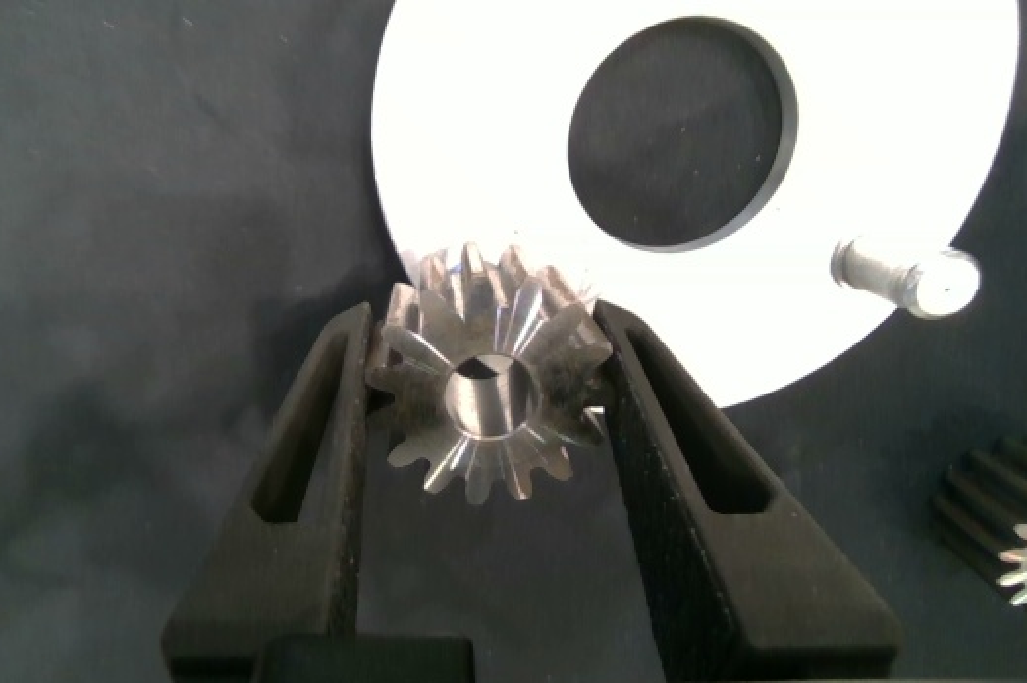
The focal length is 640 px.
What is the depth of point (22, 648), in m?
0.22
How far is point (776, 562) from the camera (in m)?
0.07
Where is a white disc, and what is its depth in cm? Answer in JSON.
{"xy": [861, 148], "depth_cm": 13.8}
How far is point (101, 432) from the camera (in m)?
0.18
